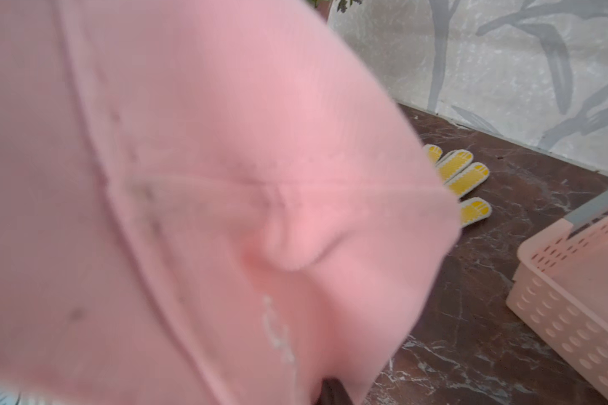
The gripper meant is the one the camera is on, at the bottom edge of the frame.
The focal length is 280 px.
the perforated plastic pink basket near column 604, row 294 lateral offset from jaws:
right by 12.9 in
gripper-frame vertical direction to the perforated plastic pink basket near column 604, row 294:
down
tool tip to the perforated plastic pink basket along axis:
6.8 in
